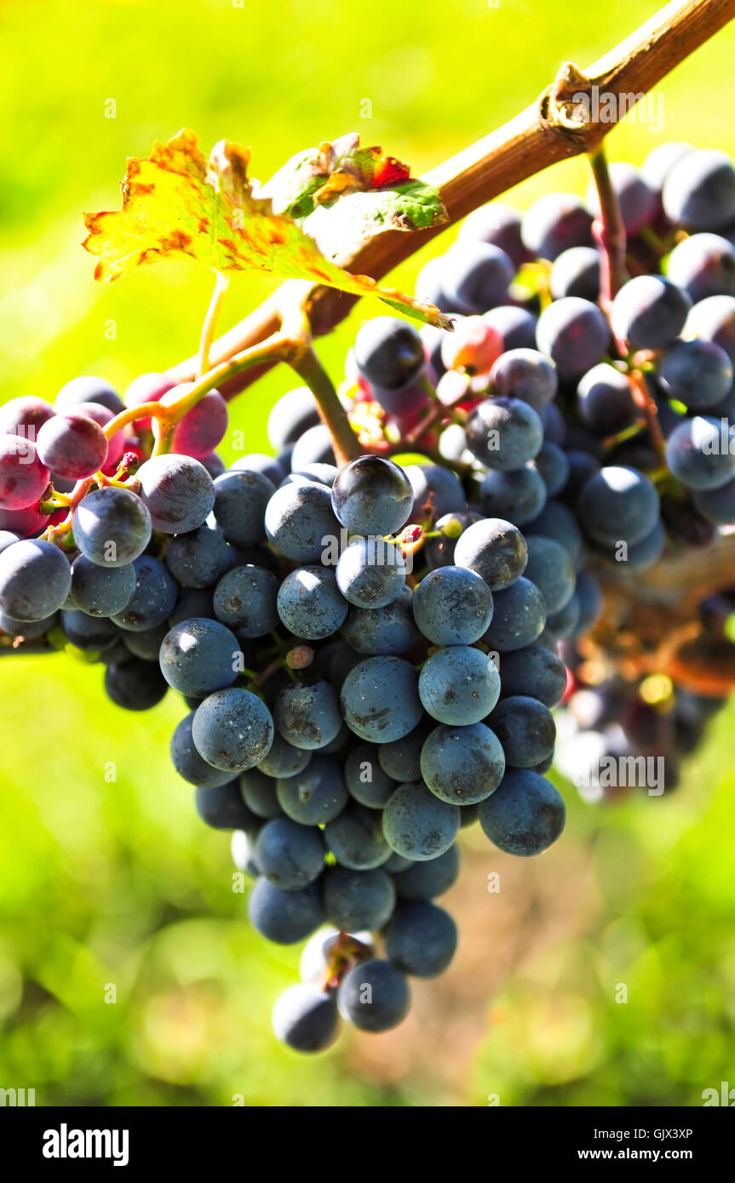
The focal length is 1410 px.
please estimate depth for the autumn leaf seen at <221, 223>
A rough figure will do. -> Depth: 24 centimeters.
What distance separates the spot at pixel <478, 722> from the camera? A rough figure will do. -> Roughly 24 centimeters.
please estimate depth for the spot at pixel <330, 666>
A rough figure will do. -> About 26 centimeters from the camera.
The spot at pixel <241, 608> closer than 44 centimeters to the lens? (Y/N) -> Y.
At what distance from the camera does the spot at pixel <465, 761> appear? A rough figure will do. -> It's about 24 centimeters away.
